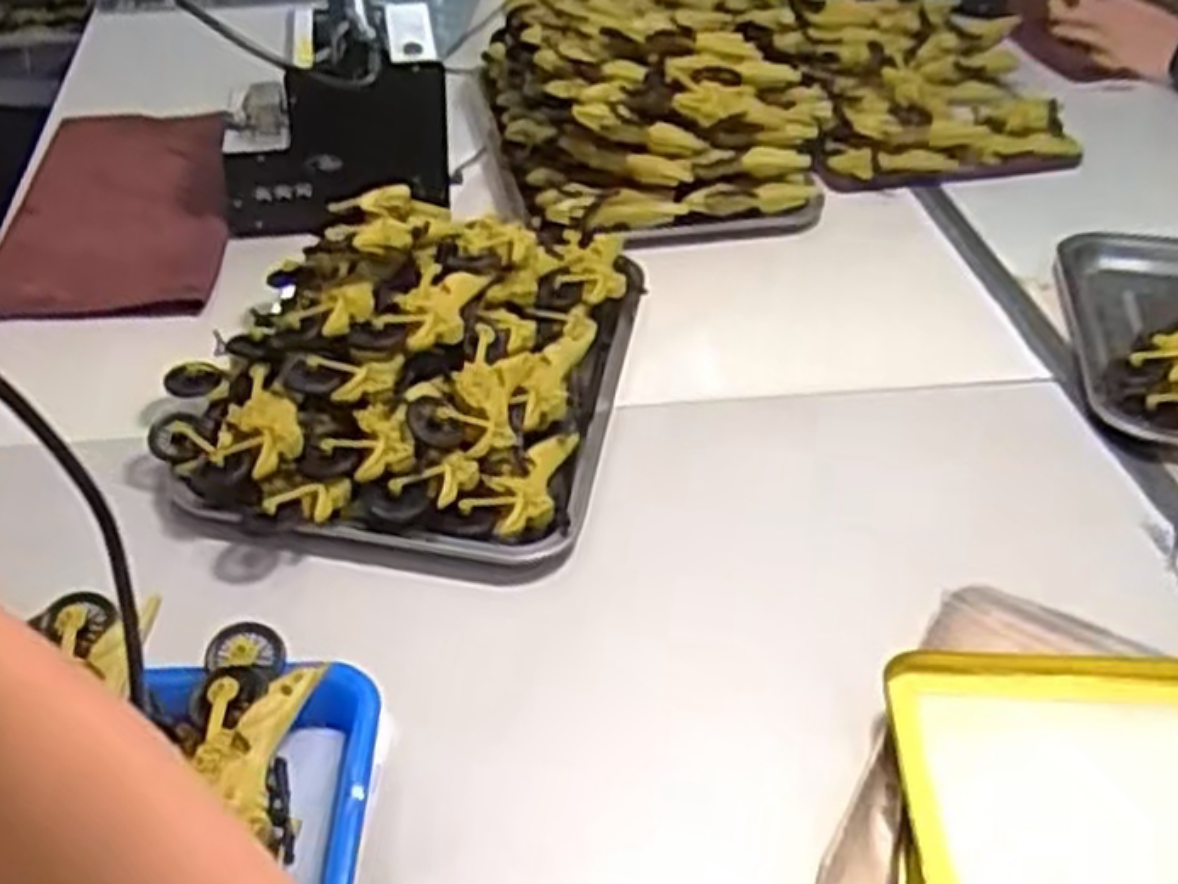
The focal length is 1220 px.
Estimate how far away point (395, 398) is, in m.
0.764
